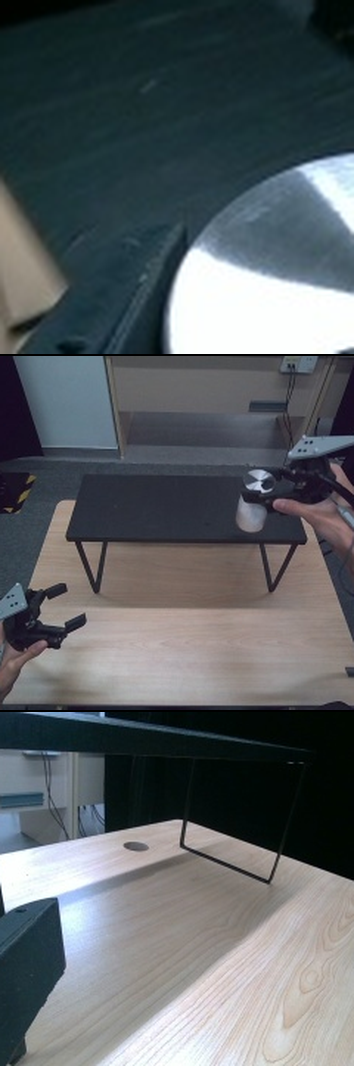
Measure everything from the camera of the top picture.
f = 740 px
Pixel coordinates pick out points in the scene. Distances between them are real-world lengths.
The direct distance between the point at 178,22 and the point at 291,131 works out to 118 millimeters.
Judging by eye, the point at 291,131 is 357 millimeters from the camera.
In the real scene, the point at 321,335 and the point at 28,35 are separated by 373 millimeters, point to point.
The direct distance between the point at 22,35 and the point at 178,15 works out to 87 millimeters.
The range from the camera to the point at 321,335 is 80 millimeters.
